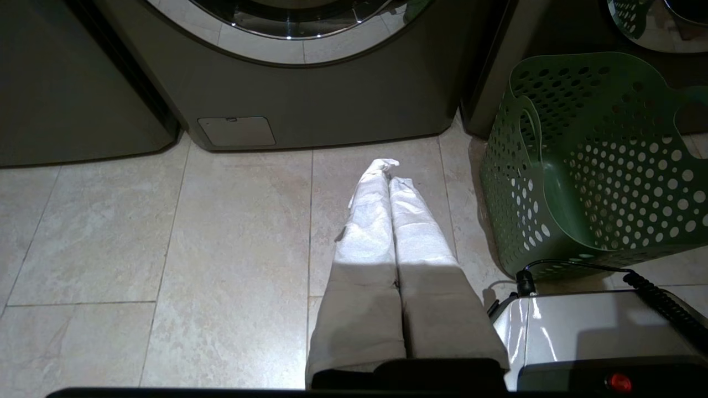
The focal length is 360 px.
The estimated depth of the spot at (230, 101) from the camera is 770 millimeters.
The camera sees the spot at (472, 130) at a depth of 937 millimeters.
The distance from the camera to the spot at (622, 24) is 613 millimeters.
